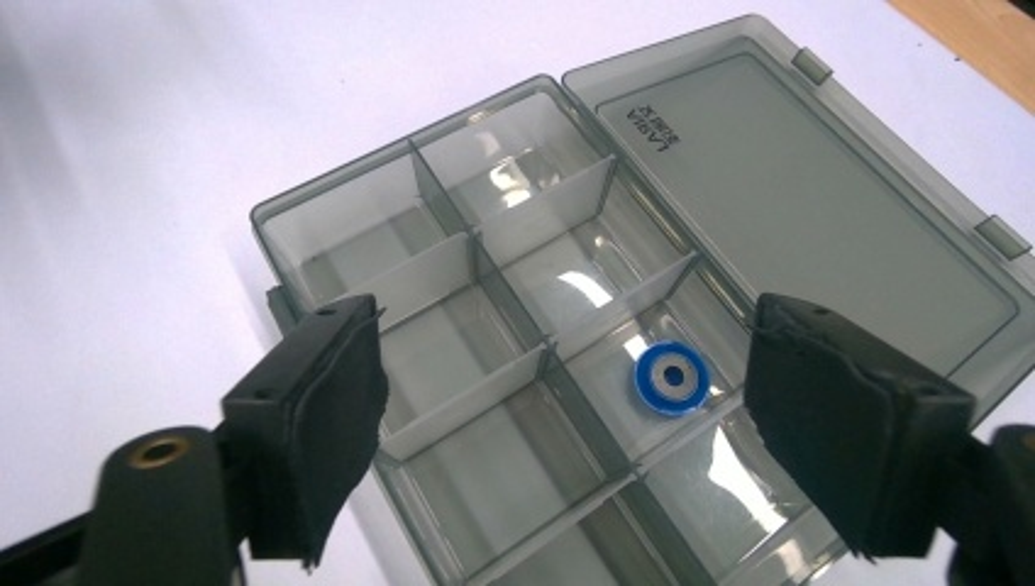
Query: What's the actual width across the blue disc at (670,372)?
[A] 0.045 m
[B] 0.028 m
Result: [B]
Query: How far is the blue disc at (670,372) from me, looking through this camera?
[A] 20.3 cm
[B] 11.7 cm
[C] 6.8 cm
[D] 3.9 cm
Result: [A]
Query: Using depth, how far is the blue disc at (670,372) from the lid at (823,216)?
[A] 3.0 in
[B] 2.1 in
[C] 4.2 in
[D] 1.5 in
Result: [C]
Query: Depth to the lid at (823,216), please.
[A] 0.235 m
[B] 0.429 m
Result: [A]
